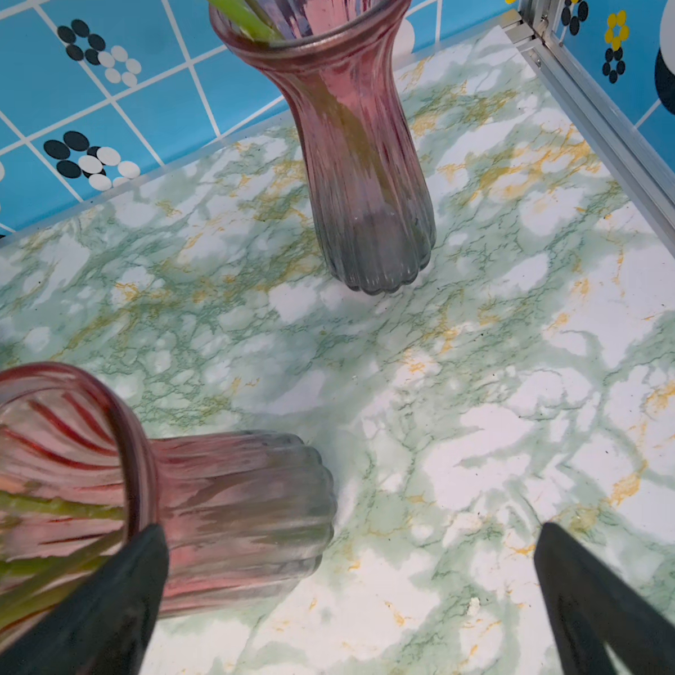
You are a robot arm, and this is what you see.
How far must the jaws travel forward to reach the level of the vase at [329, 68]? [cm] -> Counting only the direction the gripper points, the vase at [329, 68] is ahead of the jaw tips by 14.0 centimetres.
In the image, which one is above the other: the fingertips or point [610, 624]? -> The fingertips appear above point [610, 624] in the image.
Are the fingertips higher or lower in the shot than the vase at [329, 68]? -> In the shot, the fingertips appear lower than the vase at [329, 68].
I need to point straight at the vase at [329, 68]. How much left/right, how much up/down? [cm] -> Along its own axes, the gripper should go toward the vase at [329, 68] by 0.7 centimetres to the left and 11.1 centimetres up.
